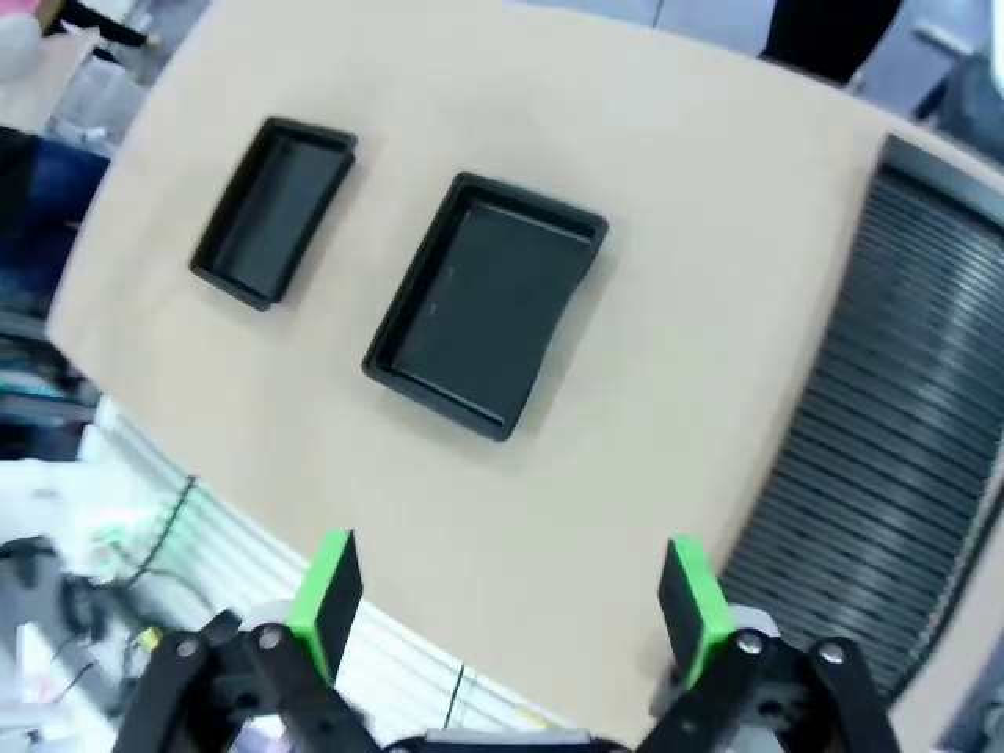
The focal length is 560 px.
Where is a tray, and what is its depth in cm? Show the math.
Location: (504, 258)
Endpoints: (431, 407), (537, 195)
Size in pixels = √((537 - 431)² + (407 - 195)²) = 237 px
Real size ≈ 19.0 cm
Distance from the camera = focal length × real size / size in pixels = 560 × 19.0 / 237 = 44.9 cm
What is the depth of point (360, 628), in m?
0.61
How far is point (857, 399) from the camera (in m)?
0.35
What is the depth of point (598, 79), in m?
0.46
